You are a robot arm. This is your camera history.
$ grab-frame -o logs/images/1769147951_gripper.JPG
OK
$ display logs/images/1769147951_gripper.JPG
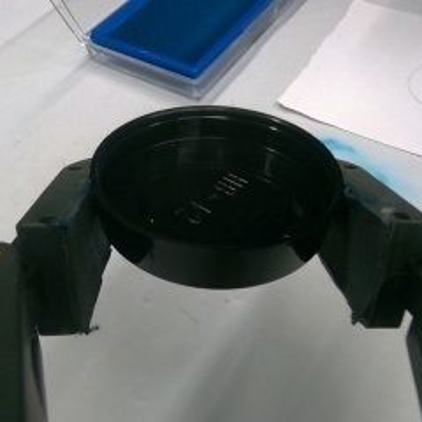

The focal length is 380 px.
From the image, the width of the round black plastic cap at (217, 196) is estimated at 53mm.
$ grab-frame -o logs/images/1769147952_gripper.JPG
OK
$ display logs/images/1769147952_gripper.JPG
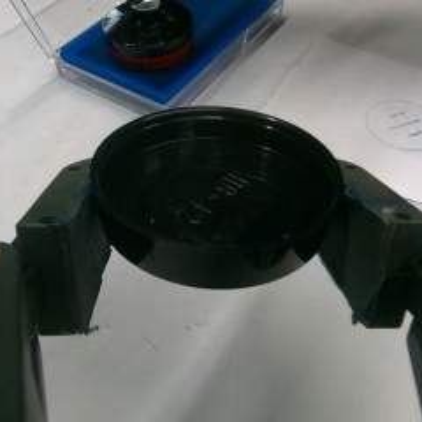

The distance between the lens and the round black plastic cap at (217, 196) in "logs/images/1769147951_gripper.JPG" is 91mm.
